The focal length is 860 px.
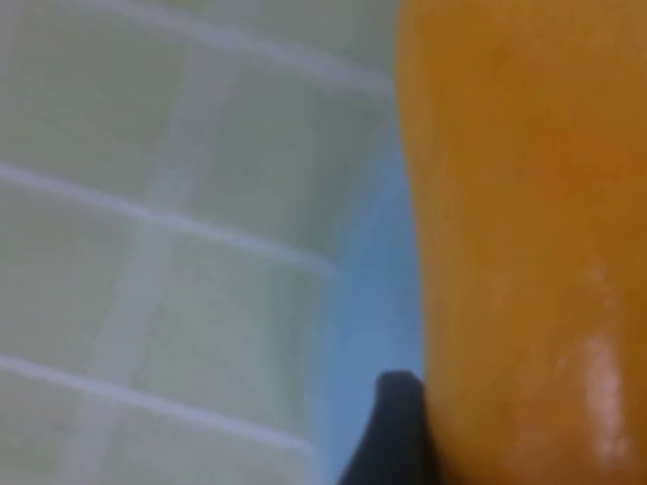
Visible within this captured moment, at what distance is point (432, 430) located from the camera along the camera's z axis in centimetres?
9.6

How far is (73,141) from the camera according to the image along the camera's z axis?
0.18 metres

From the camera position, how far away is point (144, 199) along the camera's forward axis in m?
0.18

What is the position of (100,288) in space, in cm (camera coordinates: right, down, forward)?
(-4.8, 1.0, 18.8)

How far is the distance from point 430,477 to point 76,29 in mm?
134

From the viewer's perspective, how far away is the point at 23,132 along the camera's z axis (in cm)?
18.7

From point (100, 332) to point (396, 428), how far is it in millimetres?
109

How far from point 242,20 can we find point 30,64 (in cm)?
4.5

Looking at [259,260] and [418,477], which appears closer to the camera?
[418,477]

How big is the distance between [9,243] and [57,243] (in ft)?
0.03

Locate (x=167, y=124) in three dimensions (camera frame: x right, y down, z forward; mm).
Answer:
(-33, -25, 183)

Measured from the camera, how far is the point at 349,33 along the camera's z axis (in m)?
0.18

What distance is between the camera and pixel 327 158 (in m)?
0.18

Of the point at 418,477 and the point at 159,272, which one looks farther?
the point at 159,272

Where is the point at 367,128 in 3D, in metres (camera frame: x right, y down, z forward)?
(0.009, -0.024, 0.181)

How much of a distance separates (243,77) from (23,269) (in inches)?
2.48

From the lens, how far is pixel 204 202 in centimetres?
18.2

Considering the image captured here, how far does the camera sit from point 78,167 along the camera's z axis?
186 mm

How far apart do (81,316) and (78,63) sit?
53 millimetres

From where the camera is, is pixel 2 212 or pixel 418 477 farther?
pixel 2 212

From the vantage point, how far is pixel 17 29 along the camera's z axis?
18.4cm
